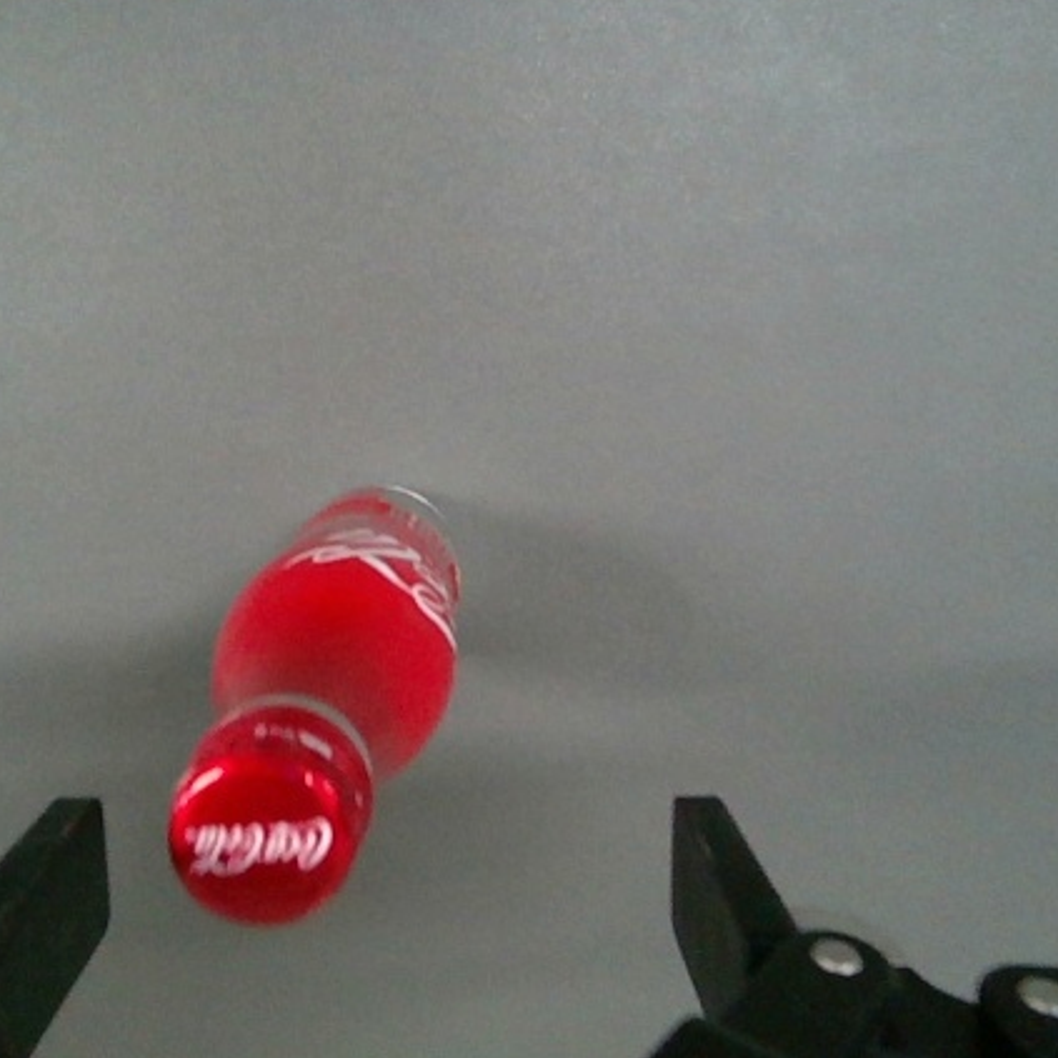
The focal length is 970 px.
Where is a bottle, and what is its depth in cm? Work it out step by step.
Position in the image: (336, 644)
Edges: (213, 674), (430, 735)
Size in pixels = √((430 - 213)² + (735 - 674)²) = 225 px
True size ≈ 4.2 cm
Depth = focal length · true size / size in pixels = 970 · 4.2 / 225 = 18.1 cm
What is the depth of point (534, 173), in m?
0.297
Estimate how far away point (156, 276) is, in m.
0.302
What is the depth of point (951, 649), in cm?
31.5
